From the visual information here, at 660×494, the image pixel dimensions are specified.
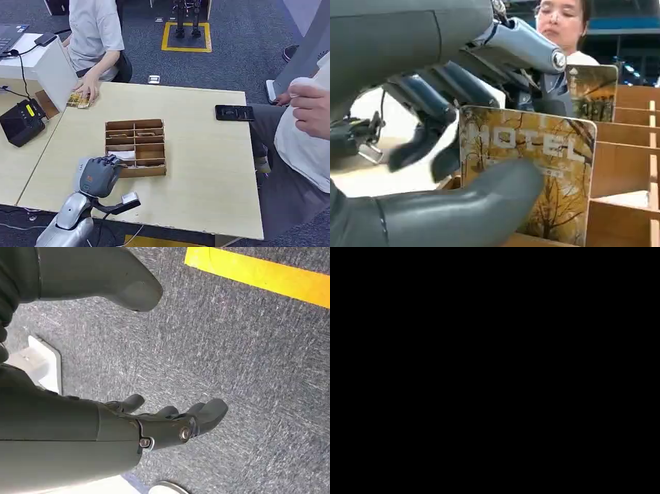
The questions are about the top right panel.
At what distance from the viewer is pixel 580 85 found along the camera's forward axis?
21.9cm

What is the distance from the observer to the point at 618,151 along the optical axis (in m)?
0.189

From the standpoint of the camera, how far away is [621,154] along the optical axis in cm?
18.8

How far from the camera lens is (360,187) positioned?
43.4 cm

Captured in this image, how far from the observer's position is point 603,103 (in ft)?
0.714
